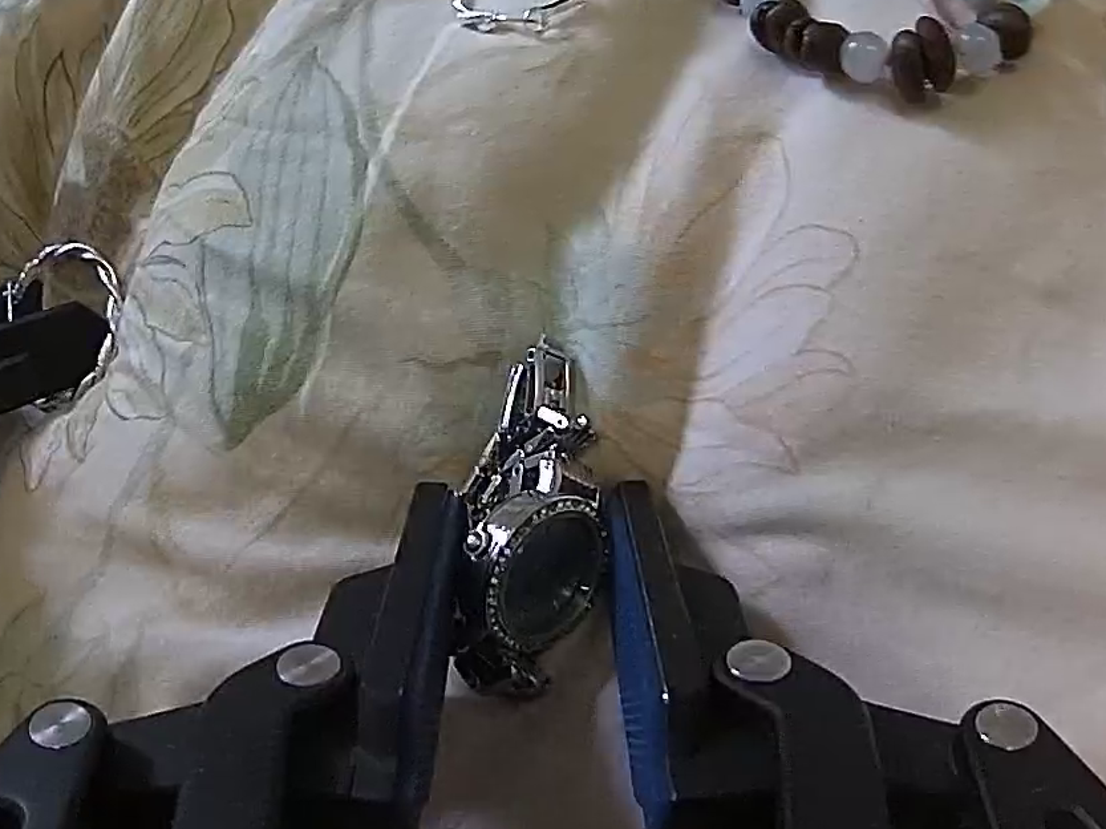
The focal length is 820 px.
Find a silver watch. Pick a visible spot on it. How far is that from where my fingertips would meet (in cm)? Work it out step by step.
Where the fingertips would meet: at (537, 524), depth ≈ 12.9 cm
Silver watch: at (537, 541), depth ≈ 10.1 cm
Ahead = object depth - fingertip depth = 10.1 - 12.9 = -2.8 cm
Right of the fingertips ≈ 0.0 cm
Down from the fingertips ≈ -0.6 cm
Total distance = √(ahead² + right² + down²) = √((-2.8)² + 0.0² + (-0.6)²) = 2.9 cm
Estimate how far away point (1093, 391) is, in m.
0.090
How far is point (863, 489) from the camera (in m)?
0.093
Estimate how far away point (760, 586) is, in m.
0.092
